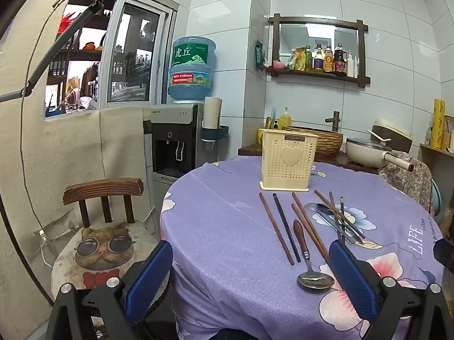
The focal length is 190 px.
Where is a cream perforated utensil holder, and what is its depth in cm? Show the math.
Position in the image: (289, 152)
Edge pixels: (262, 159), (313, 161)
Span in the image = √((313 − 262)² + (161 − 159)²) = 51 px
True span ≈ 13.5 cm
Distance from the camera = focal length × true span ÷ span in the image = 190 × 13.5 ÷ 51 = 50.3 cm
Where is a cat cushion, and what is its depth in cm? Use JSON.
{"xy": [100, 252], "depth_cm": 33.6}
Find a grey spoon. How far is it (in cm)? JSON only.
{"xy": [311, 279], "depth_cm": 20.9}
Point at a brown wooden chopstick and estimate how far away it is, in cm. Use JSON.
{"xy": [283, 244], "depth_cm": 29.0}
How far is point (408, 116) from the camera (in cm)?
101.9
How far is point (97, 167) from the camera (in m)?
0.728
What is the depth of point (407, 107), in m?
1.004
